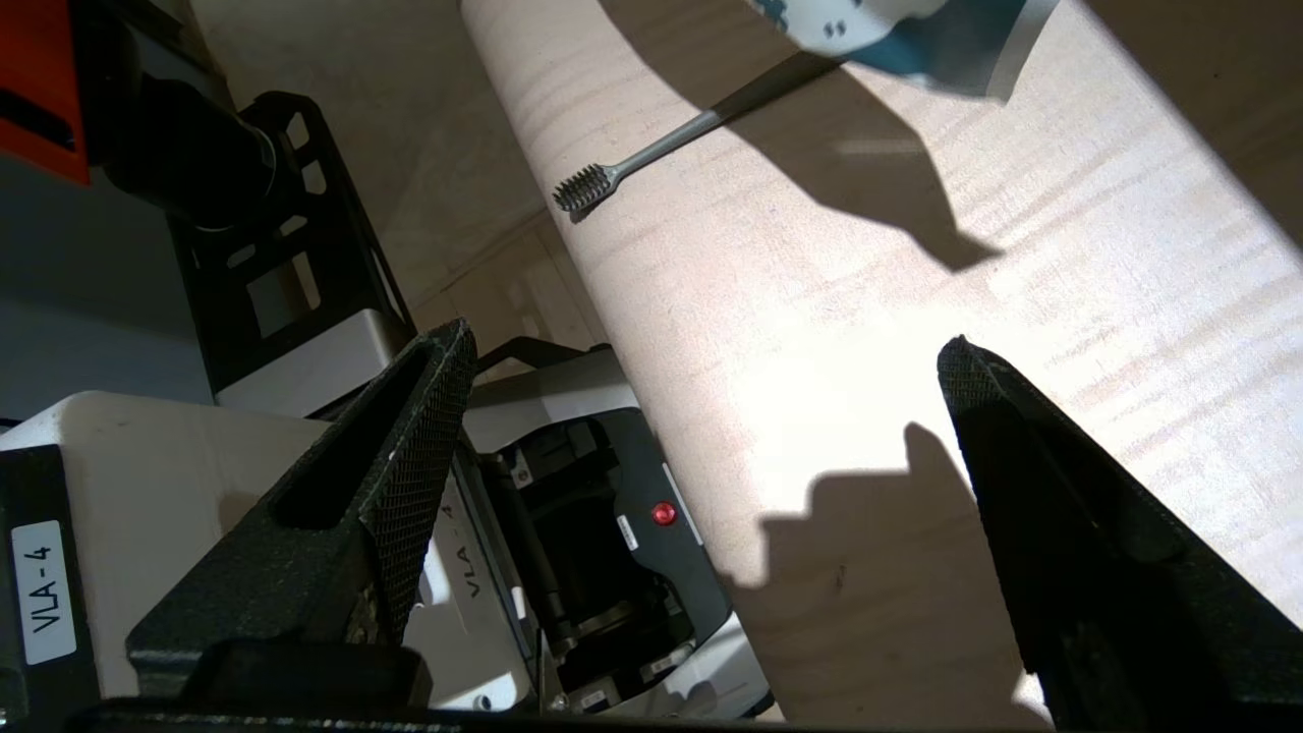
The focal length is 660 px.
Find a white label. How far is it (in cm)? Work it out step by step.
Position in the image: (34, 541)
Opposite edges: (34, 524), (52, 659)
Size in pixels = √((52 − 34)² + (659 − 524)²) = 136 px
Actual size ≈ 3.9 cm
Distance from the camera = focal length × actual size ÷ size in pixels = 660 × 3.9 ÷ 136 = 18.9 cm
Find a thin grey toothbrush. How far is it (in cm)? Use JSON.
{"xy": [595, 181], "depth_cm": 26.4}
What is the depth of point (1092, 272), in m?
0.210
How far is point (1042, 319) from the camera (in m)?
0.211
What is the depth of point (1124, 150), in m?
0.214
